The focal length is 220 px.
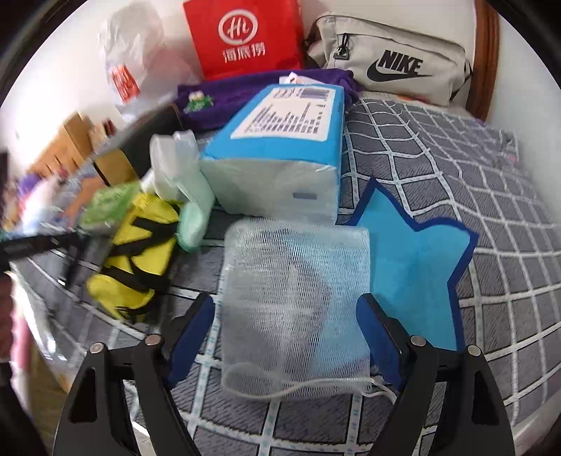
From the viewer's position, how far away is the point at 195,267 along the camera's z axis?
140mm

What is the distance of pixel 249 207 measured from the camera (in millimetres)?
154

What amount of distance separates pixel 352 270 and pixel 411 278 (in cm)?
3.8

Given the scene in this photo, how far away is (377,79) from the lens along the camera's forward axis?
1.002 ft

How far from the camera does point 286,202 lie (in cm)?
14.0

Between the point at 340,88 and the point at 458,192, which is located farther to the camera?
the point at 340,88

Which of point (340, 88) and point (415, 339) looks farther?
point (340, 88)

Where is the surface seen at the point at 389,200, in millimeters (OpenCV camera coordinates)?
(83, -30, 157)

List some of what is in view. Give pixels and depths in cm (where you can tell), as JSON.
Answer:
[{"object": "blue tissue pack", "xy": [280, 154], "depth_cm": 11.5}, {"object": "white mesh bag", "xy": [295, 260]}]

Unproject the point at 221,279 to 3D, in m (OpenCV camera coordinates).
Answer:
(-0.041, 0.026, 0.133)

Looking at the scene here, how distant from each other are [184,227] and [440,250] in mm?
172

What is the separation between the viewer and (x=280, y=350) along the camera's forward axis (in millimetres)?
105

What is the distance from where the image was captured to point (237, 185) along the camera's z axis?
0.14 meters

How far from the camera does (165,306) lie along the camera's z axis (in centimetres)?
12.7

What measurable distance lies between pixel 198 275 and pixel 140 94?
484mm

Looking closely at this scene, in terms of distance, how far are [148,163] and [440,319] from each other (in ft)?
1.02

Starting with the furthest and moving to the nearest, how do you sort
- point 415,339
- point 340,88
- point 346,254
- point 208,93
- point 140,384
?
1. point 208,93
2. point 340,88
3. point 346,254
4. point 415,339
5. point 140,384

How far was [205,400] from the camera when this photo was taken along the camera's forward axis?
89mm
